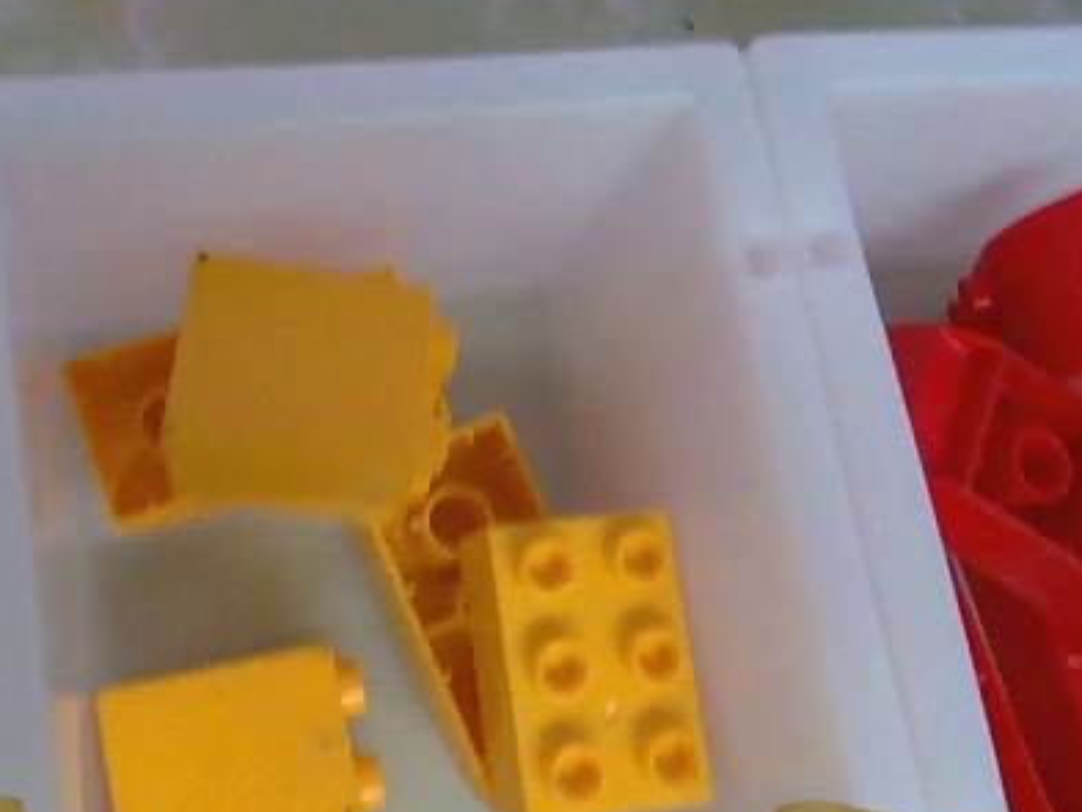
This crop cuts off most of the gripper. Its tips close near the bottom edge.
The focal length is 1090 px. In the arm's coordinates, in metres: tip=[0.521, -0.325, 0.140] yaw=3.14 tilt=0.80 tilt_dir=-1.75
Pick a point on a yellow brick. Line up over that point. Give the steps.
Yellow brick: pixel (235, 766)
Spot straight below the gripper: (307, 770)
Gap right in the image ≈ -0.012 m
Gap up in the image ≈ 0.001 m
Image right, in the arm's axes = (cos(yaw), sin(yaw)) = (cos(3.14), sin(3.14)) = (-1.000, 0.002)
Image up, in the arm's axes = (-sin(yaw), cos(yaw)) = (-0.002, -1.000)
Move = gap right × image right + gap up × image up = -0.012 × (-1.000, 0.002) + 0.001 × (-0.002, -1.000) = (0.012, -0.001) m
Goal = tip + move = (0.521, -0.325) + (0.012, -0.001) = (0.533, -0.326) m
Distance to move = √(0.012² + (-0.001)²) = 0.012 m
Lined up before moving (within 0.02 m)? 0.012 < 0.02, so yes
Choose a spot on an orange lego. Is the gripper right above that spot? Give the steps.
Orange lego: pixel (309, 378)
Spot straight below the gripper: (307, 770)
Gap right in the image ≈ -0.004 m
Gap up in the image ≈ 0.058 m
Image right, in the arm's axes = (cos(yaw), sin(yaw)) = (cos(3.14), sin(3.14)) = (-1.000, 0.002)
Image up, in the arm's axes = (-sin(yaw), cos(yaw)) = (-0.002, -1.000)
Move = gap right × image right + gap up × image up = -0.004 × (-1.000, 0.002) + 0.058 × (-0.002, -1.000) = (0.004, -0.058) m
Goal = tip + move = (0.521, -0.325) + (0.004, -0.058) = (0.525, -0.383) m
Distance to move = √(0.004² + (-0.058)²) = 0.058 m
Lined up (within 0.02 m)? 0.058 ≥ 0.02, so no
